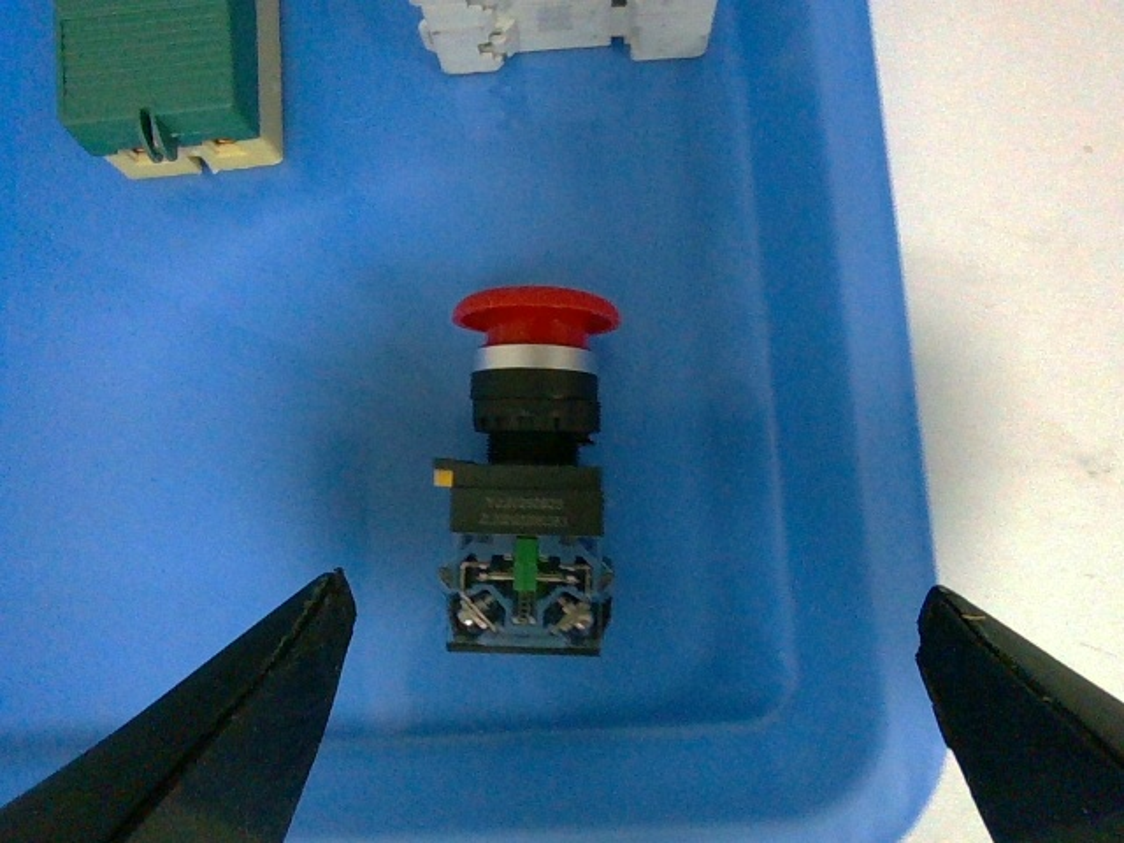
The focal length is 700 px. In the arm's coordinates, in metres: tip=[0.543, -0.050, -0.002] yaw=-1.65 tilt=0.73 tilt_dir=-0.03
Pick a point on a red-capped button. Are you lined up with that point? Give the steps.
Red-capped button: pixel (529, 483)
Spot straight below the gripper: (609, 578)
Gap right in the picture ≈ -0.017 m
Gap up in the picture ≈ 0.020 m
Picture right, in the arm's axes = (cos(yaw), sin(yaw)) = (cos(-1.65), sin(-1.65)) = (-0.079, -0.997)
Picture up, in the arm's axes = (-sin(yaw), cos(yaw)) = (0.997, -0.079)
Move = gap right · picture right + gap up · picture up = -0.017 · (-0.079, -0.997) + 0.020 · (0.997, -0.079) = (0.021, 0.015) m
Goal = tip + move = (0.543, -0.050) + (0.021, 0.015) = (0.564, -0.035) m
Length of the move = √(0.021² + 0.015²) = 0.026 m
Lined up (within 0.02 m)? 0.026 ≥ 0.02, so no
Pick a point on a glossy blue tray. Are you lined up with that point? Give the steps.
Glossy blue tray: pixel (773, 264)
Spot straight below the gripper: (609, 578)
Gap right in the picture ≈ 0.042 m
Gap up in the picture ≈ 0.079 m
Picture right, in the arm's axes = (cos(yaw), sin(yaw)) = (cos(-1.65), sin(-1.65)) = (-0.079, -0.997)
Picture up, in the arm's axes = (-sin(yaw), cos(yaw)) = (0.997, -0.079)
Move = gap right · picture right + gap up · picture up = 0.042 · (-0.079, -0.997) + 0.079 · (0.997, -0.079) = (0.075, -0.048) m
Goal = tip + move = (0.543, -0.050) + (0.075, -0.048) = (0.618, -0.098) m
Length of the move = √(0.075² + (-0.048)²) = 0.089 m
Lined up (within 0.02 m)? 0.089 ≥ 0.02, so no
